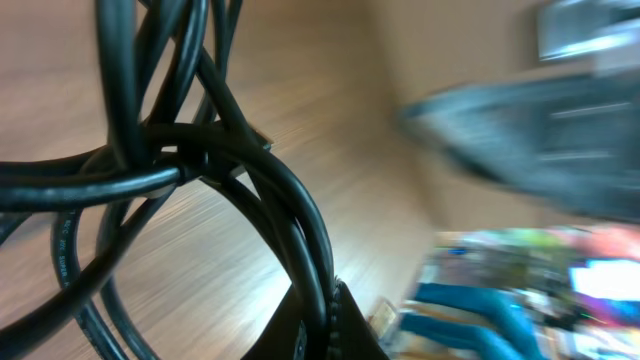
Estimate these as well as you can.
In terms of distance from the camera, does the point at [247, 252] exceed the point at [559, 261]? Answer in JSON. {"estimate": false}
depth from camera for the point at [302, 32]
[centimetres] Answer in JSON. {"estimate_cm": 47.0}
How much is the distance from the point at [310, 83] to the point at [559, 261] (centimetres)? Answer in JSON. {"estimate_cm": 209.5}
Is the point at [344, 329] nearer to the camera than the point at [310, 83], or the other way round? Answer in JSON. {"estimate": "point at [344, 329]"}
